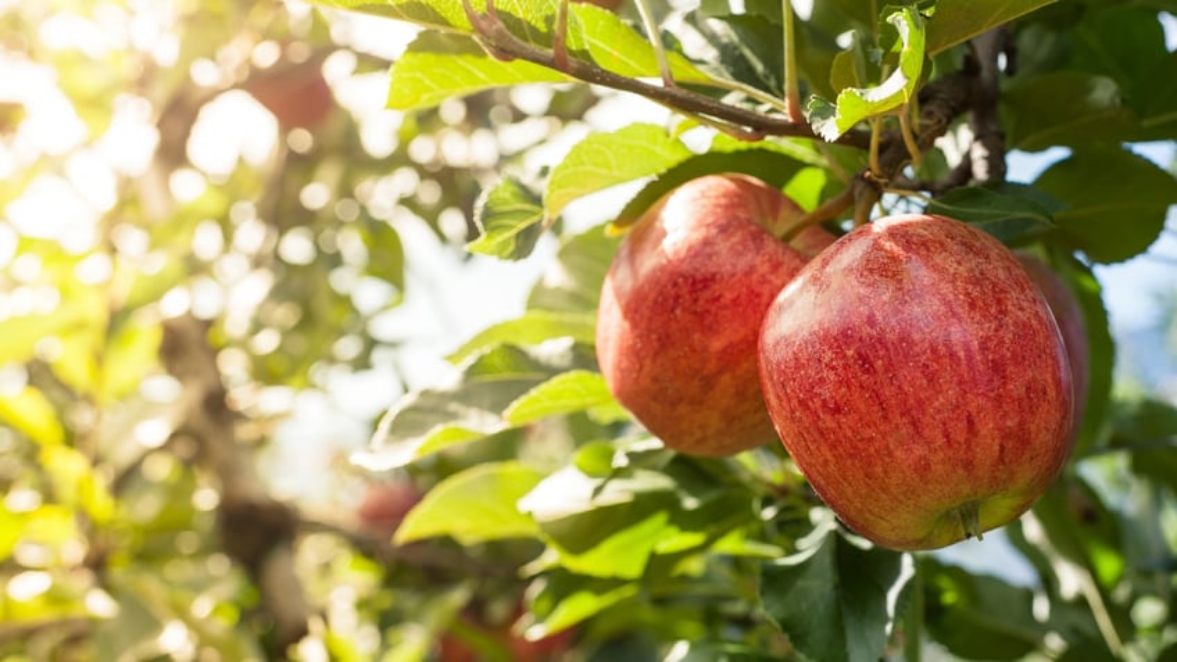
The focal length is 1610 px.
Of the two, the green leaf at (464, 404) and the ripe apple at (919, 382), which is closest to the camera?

the ripe apple

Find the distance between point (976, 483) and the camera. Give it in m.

approx. 0.363 meters

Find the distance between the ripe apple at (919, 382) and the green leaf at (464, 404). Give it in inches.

approx. 5.7 inches

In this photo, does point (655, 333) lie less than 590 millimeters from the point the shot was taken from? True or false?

true

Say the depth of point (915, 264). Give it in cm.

approx. 36.9 centimeters

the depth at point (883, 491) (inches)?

approx. 14.4 inches

